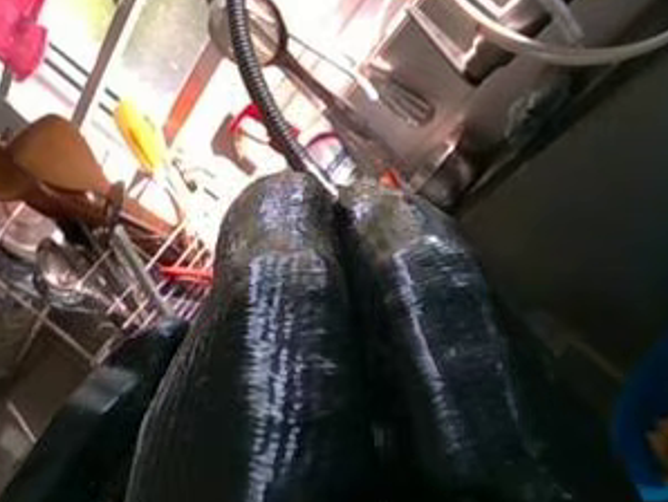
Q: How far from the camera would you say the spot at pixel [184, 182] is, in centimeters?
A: 97.5 cm
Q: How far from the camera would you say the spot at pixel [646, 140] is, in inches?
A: 24.0 in
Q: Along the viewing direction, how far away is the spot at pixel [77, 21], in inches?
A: 37.5 in
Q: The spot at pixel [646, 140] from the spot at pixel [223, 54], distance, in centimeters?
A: 41.4 cm
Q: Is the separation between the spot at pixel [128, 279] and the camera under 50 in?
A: yes
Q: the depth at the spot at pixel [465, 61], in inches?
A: 25.6 in
